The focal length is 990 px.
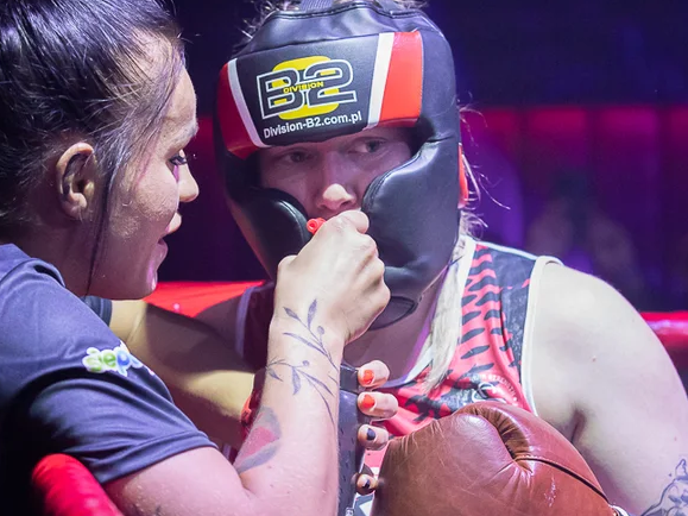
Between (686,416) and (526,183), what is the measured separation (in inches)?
101

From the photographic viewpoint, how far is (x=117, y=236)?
103 cm

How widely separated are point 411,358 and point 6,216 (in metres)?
0.63

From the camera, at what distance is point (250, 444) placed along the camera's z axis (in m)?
0.86

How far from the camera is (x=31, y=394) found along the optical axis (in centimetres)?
77

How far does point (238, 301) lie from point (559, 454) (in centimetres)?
64

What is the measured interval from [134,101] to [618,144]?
10.3 ft

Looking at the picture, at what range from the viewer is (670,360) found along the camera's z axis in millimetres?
1353

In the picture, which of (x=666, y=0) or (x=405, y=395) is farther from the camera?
(x=666, y=0)

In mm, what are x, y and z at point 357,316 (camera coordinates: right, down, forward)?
(14, 63, 1055)

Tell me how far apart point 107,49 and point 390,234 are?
0.45 meters

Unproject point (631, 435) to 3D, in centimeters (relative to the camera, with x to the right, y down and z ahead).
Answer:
(36, 23, 127)

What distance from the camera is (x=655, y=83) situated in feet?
13.9

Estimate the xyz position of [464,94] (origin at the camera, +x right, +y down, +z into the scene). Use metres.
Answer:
(0.51, -0.69, 4.30)

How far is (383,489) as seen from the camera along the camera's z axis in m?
1.04

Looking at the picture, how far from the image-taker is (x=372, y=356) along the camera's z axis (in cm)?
143

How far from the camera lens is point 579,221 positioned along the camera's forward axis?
12.2 feet

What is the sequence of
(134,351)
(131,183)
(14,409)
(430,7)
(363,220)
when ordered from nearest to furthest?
(14,409) < (131,183) < (363,220) < (134,351) < (430,7)

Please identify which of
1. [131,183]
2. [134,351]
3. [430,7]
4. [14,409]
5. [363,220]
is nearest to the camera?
[14,409]

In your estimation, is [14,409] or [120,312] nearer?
[14,409]

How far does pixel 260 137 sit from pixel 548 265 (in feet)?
1.44

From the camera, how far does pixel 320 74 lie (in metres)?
1.29

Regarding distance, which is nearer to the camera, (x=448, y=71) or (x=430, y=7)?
(x=448, y=71)
